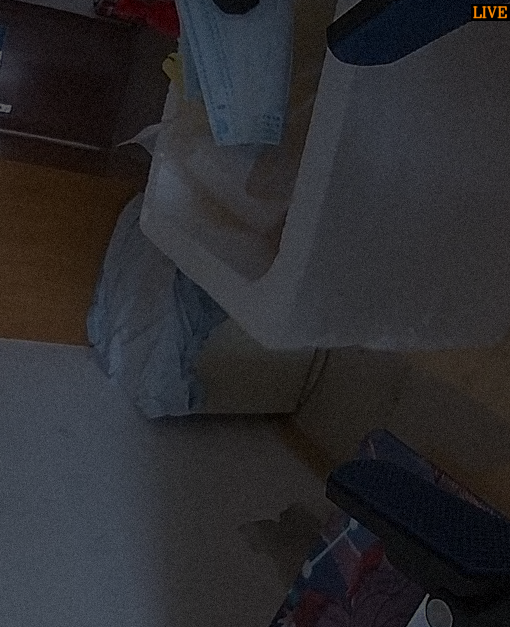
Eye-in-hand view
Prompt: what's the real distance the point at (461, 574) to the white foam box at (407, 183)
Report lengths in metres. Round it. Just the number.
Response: 0.14

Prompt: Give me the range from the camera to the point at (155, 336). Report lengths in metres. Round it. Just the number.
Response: 1.36

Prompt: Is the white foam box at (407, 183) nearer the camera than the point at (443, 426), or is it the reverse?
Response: white foam box at (407, 183)

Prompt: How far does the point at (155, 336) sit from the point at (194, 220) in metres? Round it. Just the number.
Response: 1.11

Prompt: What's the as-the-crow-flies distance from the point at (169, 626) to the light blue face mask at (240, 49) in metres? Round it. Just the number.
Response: 0.87

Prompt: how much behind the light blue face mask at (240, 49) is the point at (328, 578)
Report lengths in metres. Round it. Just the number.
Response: 0.17

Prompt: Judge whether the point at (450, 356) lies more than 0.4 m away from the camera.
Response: No.

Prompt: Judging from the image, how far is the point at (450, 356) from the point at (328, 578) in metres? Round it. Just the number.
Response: 0.20

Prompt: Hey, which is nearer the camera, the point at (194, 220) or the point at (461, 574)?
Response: point at (461, 574)

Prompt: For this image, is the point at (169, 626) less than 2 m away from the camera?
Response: Yes.

